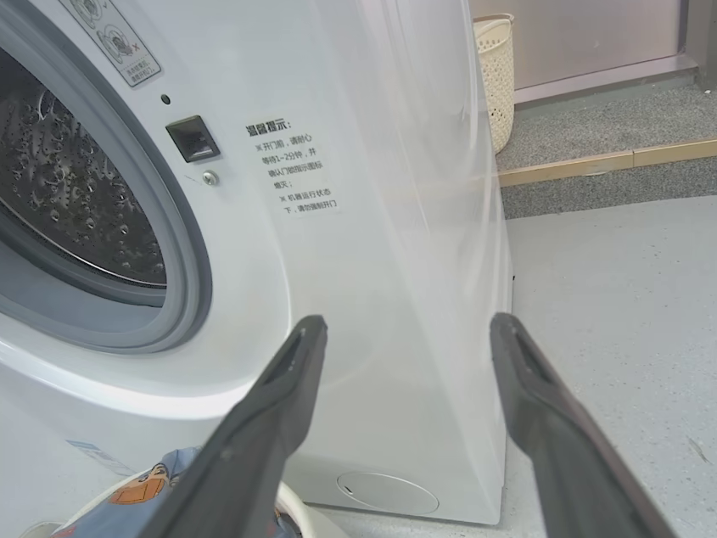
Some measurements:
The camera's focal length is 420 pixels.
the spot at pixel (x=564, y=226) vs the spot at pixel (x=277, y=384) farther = The spot at pixel (x=564, y=226).
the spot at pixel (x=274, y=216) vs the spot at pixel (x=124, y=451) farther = The spot at pixel (x=124, y=451).
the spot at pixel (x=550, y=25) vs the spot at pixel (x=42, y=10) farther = The spot at pixel (x=550, y=25).
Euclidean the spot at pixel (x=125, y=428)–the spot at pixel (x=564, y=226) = 802 mm.
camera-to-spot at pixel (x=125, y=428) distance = 520 mm.
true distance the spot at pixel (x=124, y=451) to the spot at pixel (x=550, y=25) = 1167 mm.
